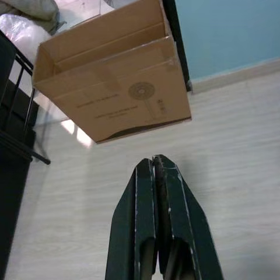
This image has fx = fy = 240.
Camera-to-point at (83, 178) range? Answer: 99.7 centimetres
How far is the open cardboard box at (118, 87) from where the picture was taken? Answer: 75.2 centimetres
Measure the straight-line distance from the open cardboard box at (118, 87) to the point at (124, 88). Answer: 1.9 centimetres
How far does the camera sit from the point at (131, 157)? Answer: 96.8 centimetres
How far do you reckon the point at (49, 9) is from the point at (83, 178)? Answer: 110.8 centimetres
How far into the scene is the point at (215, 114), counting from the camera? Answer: 94.0 centimetres
